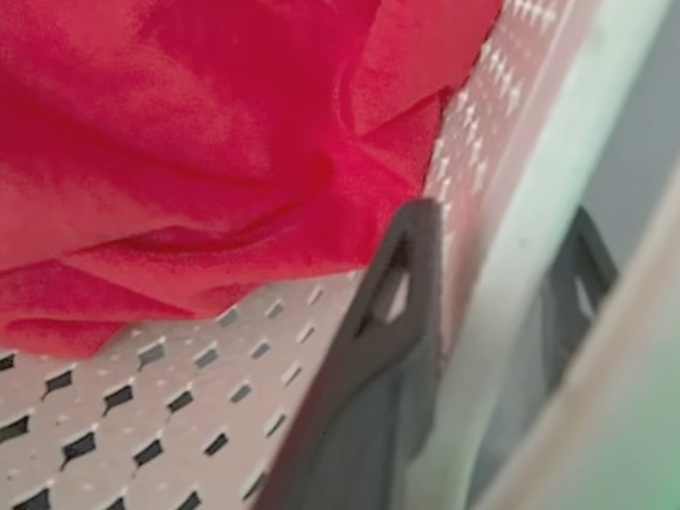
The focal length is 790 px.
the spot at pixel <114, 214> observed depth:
16.4 cm.
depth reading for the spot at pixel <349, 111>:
17.5 cm.
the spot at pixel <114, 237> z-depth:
16.6 cm.
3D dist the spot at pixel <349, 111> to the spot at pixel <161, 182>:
4.2 cm.
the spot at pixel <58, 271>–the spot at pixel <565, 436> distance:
13.7 cm.
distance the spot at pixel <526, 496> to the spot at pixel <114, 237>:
12.2 cm.
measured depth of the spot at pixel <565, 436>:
5.8 cm.
